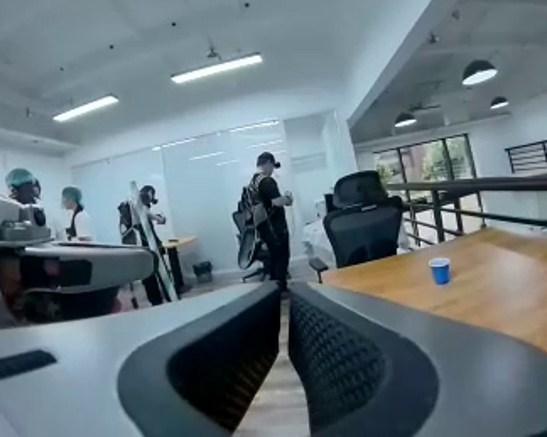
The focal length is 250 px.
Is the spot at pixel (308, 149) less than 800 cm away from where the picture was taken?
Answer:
Yes
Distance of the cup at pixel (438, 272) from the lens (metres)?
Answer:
0.815 m
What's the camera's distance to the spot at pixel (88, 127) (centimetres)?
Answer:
435.5 cm
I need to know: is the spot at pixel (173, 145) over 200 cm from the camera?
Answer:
Yes
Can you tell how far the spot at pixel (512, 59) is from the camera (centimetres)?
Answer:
403.6 cm
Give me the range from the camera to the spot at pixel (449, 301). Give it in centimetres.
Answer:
69.4 cm
